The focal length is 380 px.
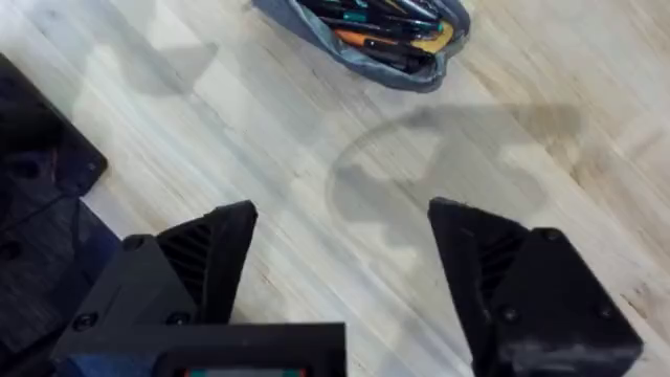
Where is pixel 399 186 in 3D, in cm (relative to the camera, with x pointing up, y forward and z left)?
(-0.4, 42.7, -6.7)

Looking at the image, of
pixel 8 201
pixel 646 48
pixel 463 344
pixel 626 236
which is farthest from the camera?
pixel 8 201

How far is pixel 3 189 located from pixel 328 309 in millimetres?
1796

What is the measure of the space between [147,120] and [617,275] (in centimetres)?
55.8

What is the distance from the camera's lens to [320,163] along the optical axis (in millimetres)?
438

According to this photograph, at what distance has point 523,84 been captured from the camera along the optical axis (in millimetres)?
384

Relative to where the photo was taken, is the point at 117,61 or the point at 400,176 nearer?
the point at 400,176

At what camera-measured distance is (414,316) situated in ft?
1.489

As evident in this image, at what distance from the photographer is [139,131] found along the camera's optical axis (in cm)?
47.0

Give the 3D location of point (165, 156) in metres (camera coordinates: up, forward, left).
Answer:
(0.033, 0.471, 0.213)

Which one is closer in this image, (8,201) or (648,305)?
(648,305)

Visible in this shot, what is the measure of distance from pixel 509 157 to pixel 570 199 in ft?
0.249

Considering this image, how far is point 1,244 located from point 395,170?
2.012 metres

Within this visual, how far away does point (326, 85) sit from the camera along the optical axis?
0.420 meters

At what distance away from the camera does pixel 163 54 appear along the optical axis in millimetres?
446

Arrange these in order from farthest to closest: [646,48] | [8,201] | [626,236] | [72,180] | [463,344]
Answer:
[8,201] → [72,180] → [463,344] → [626,236] → [646,48]

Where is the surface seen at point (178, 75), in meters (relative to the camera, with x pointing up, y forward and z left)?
(0.125, 0.447, 0.188)

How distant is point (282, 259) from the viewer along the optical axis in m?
0.470

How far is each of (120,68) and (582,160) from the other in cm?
52.6

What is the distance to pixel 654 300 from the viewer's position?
1.316ft

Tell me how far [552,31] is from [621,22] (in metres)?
0.060

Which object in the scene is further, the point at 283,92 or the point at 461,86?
the point at 283,92

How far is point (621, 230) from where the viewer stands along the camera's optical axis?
0.394 m
